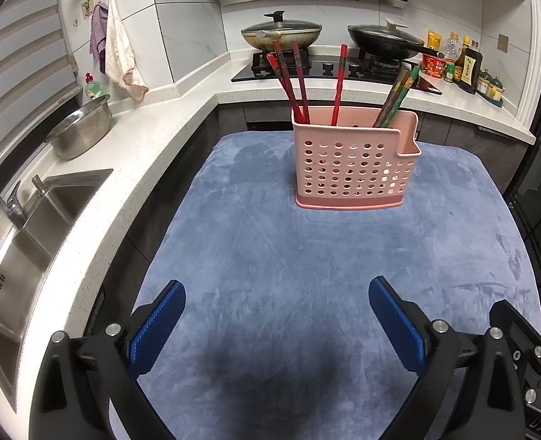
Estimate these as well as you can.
**Compare the depth of the spot at 361,307 and the spot at 441,121; which is closer to the camera?**
the spot at 361,307

**Find the depth of the spot at 312,39. Roughly is fine.**
approximately 65 cm

**Need depth of the spot at 141,153 from the camera. Roughly is fine.**
approximately 43 cm

**Please compute the straight-line distance between the spot at 312,39 and the spot at 263,203. Roughly is fine.**
approximately 72 cm

